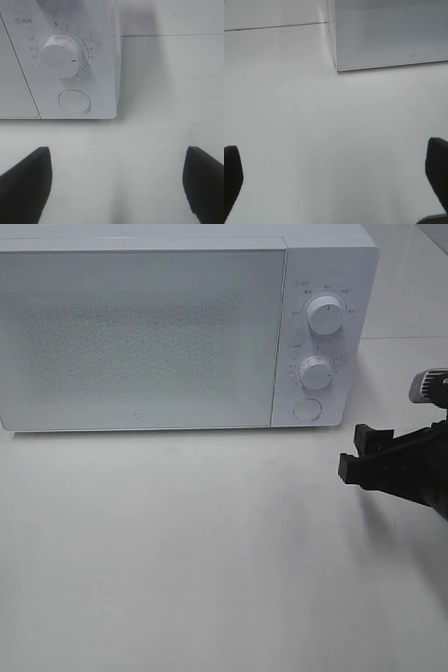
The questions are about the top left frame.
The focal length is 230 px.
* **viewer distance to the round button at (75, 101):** 26.2 cm
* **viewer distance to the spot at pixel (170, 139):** 27.7 cm
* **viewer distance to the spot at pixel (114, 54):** 24.3 cm
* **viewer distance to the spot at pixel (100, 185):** 23.9 cm
